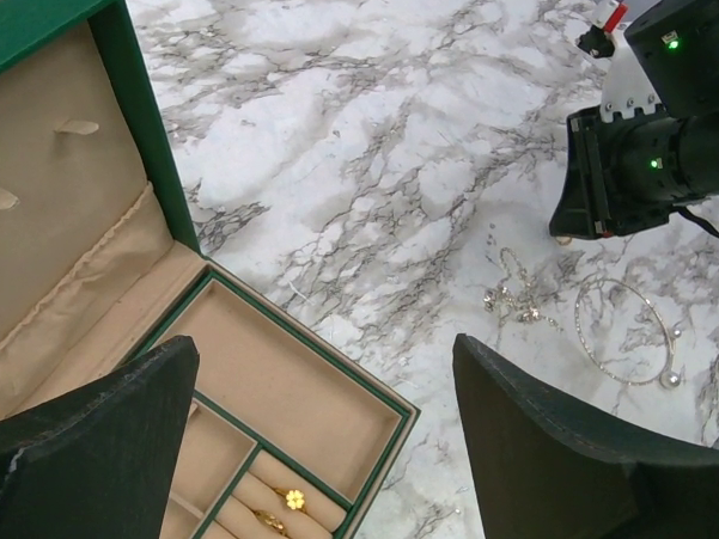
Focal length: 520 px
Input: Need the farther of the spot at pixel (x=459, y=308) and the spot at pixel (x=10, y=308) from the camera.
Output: the spot at pixel (x=459, y=308)
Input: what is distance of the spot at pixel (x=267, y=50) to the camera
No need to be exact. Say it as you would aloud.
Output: nineteen inches
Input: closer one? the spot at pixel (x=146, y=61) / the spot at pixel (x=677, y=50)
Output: the spot at pixel (x=677, y=50)
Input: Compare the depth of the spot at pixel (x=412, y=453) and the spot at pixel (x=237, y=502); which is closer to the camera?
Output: the spot at pixel (x=237, y=502)
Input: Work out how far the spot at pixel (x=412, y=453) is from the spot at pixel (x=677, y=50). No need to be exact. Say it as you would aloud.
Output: twelve inches
